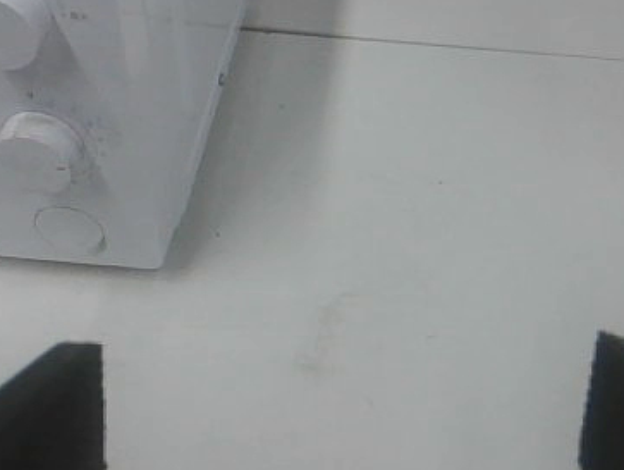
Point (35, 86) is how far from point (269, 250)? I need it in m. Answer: 0.173 metres.
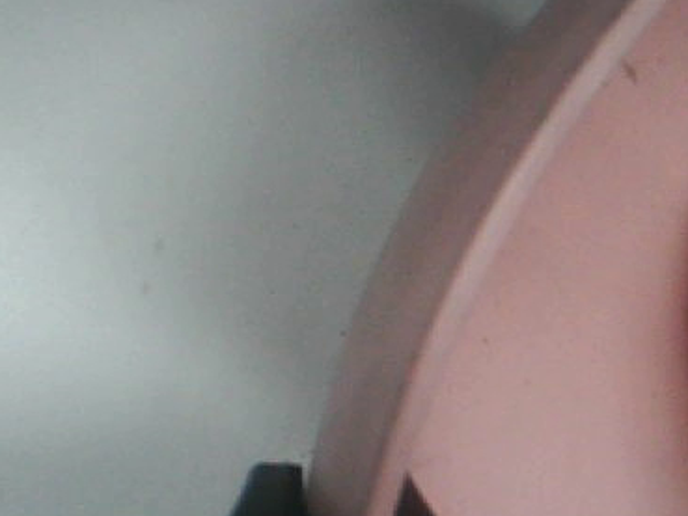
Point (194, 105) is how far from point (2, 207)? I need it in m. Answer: 0.046 metres.
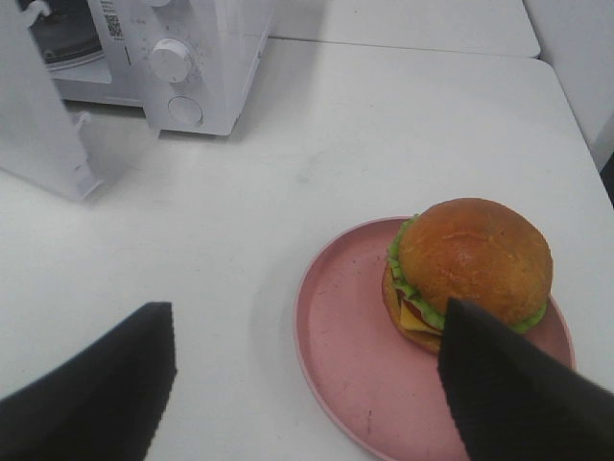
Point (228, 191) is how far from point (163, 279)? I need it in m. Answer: 0.118 metres.
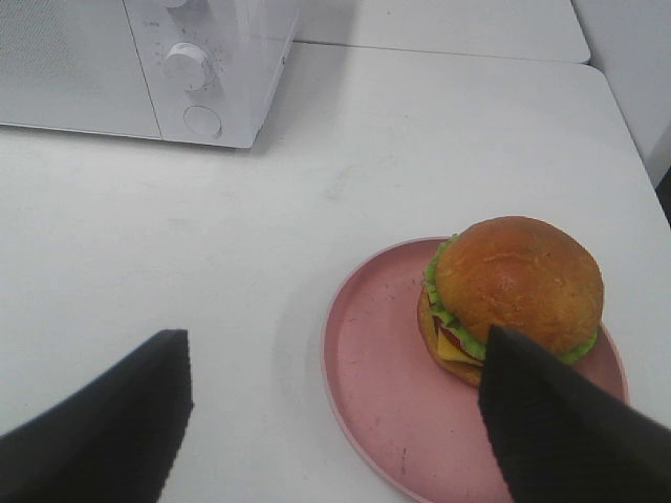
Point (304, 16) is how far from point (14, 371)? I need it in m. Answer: 0.581 metres.
